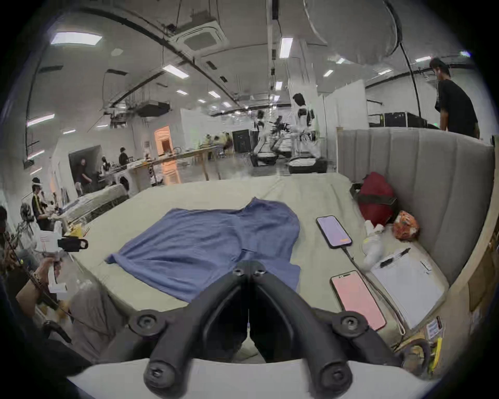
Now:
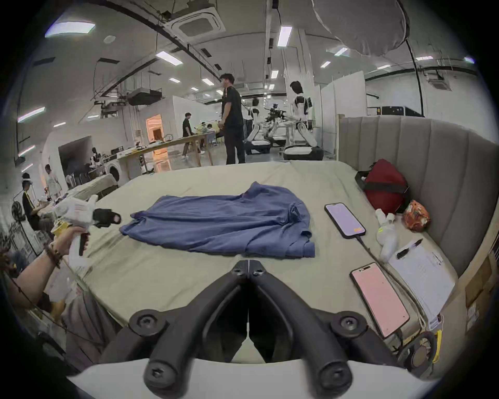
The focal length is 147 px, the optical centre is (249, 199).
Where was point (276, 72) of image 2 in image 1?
[280, 83]
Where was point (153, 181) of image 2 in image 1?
[162, 194]
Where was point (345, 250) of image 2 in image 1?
[328, 259]
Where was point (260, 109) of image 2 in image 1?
[265, 121]
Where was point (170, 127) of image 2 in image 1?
[178, 138]
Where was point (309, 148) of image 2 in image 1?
[313, 159]
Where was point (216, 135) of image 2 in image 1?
[223, 148]
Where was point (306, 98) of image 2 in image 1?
[308, 110]
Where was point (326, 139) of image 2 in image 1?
[331, 149]
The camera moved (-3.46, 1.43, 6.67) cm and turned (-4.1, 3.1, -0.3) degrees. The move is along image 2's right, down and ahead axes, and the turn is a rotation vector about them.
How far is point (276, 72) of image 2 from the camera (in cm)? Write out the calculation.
In image 1: (280, 83)
Lens distortion: too large to triangulate
Depth ≈ 496.6 cm
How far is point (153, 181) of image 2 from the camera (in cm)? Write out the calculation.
In image 1: (162, 194)
Lens distortion: too large to triangulate
Depth ≈ 102.4 cm
